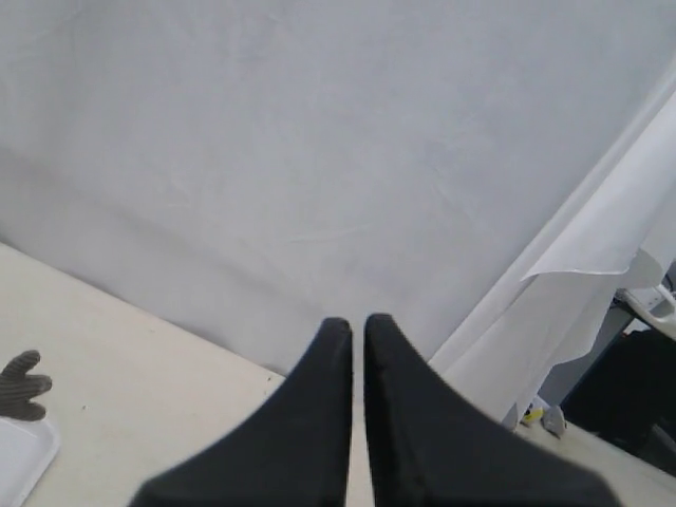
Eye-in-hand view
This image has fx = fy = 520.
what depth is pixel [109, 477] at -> Estimated at 50.2 cm.
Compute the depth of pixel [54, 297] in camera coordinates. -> Estimated at 69.0 cm.
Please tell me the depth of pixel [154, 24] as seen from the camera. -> That's 66.4 cm.
